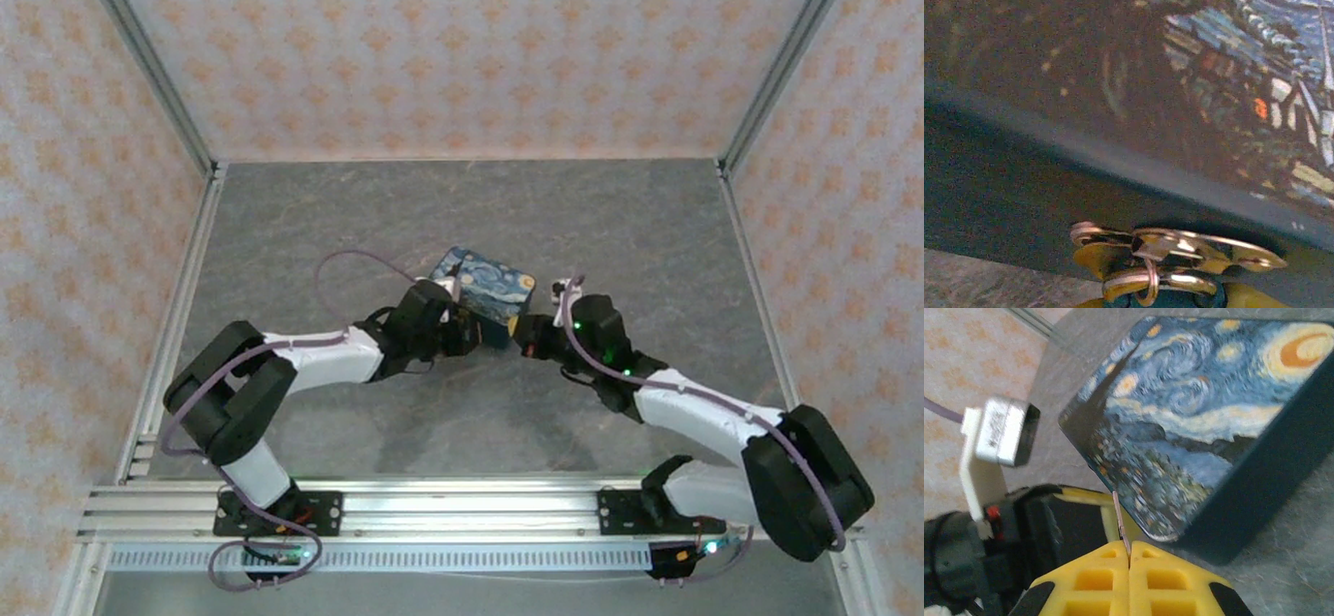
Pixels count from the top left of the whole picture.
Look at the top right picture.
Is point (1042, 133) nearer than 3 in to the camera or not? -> yes
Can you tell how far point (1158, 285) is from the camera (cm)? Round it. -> 7 cm
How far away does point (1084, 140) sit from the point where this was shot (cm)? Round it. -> 5 cm
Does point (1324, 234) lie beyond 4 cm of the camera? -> yes
